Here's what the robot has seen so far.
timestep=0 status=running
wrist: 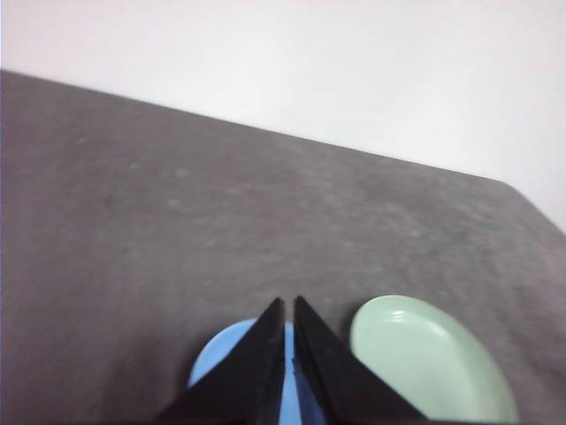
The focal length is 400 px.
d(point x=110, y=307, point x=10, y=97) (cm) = 38.4
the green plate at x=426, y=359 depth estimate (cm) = 47.9
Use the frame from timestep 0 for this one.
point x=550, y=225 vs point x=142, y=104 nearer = point x=142, y=104
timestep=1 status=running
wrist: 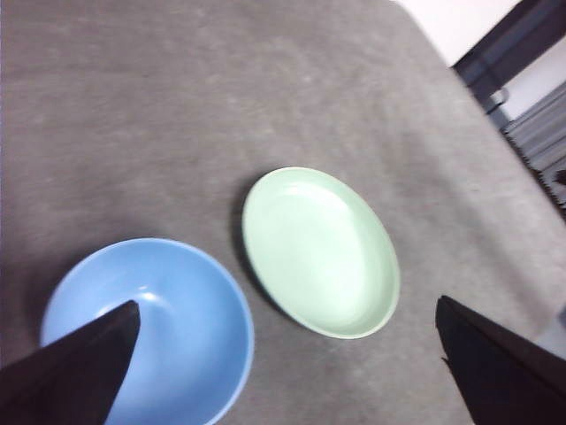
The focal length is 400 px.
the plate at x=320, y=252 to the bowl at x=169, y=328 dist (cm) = 19.2
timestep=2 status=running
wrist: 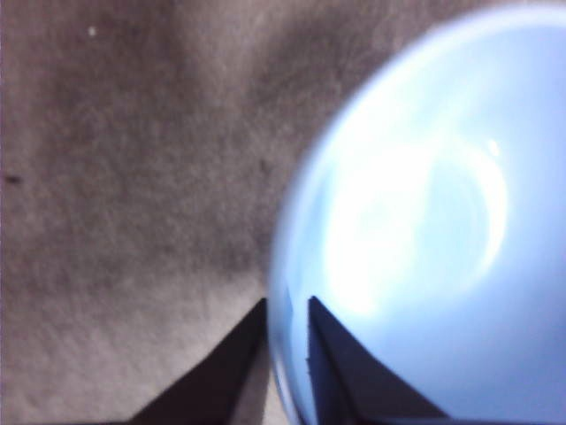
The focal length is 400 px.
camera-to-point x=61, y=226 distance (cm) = 12.0
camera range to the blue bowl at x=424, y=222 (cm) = 14.9
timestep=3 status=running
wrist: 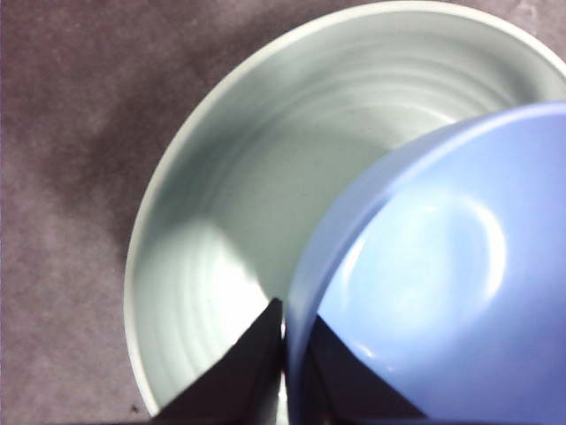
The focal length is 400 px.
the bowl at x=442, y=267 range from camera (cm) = 15.6
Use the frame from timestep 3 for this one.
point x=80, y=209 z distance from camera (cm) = 14.2
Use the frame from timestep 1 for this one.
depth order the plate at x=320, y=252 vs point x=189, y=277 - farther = plate at x=320, y=252
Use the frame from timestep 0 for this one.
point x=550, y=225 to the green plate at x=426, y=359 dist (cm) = 76.2
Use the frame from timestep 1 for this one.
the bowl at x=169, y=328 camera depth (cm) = 32.4
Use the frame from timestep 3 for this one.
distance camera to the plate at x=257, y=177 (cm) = 14.9
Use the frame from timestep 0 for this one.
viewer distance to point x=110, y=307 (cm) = 37.5
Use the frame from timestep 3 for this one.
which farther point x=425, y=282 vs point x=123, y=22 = point x=425, y=282
